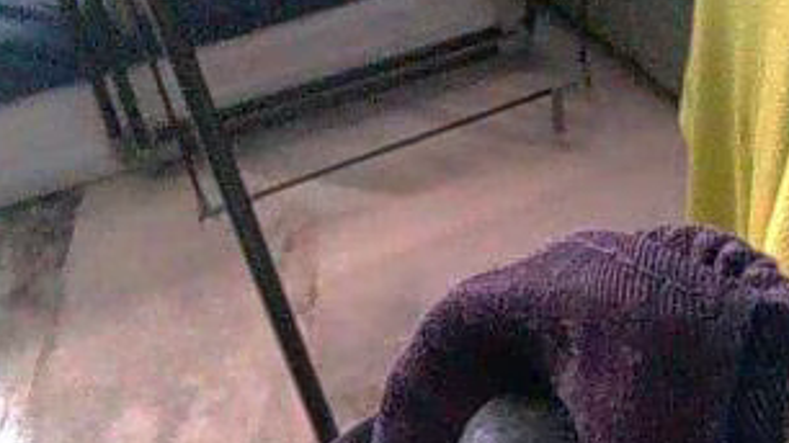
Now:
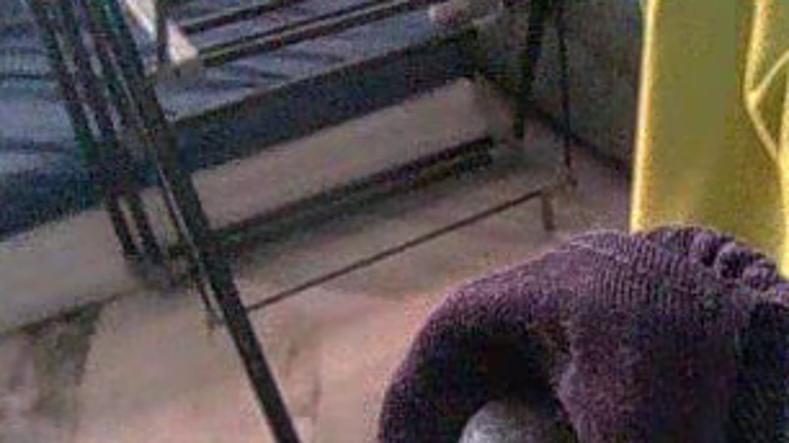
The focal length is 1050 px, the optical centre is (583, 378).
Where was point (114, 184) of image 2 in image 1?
[99, 57]
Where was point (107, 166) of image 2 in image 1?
[91, 37]
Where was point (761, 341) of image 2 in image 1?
on the gripper
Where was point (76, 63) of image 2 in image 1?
out of view
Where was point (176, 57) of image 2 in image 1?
out of view
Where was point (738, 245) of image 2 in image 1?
on the gripper
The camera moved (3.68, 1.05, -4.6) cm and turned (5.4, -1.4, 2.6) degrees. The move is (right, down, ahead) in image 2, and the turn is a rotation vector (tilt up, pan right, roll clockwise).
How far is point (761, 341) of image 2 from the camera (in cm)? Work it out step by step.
In image 1: it moves with the camera, so can't triangulate
Estimated depth ≈ 6.5 cm
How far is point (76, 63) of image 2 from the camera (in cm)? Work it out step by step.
In image 1: out of view, so can't triangulate
Estimated depth ≈ 102.0 cm
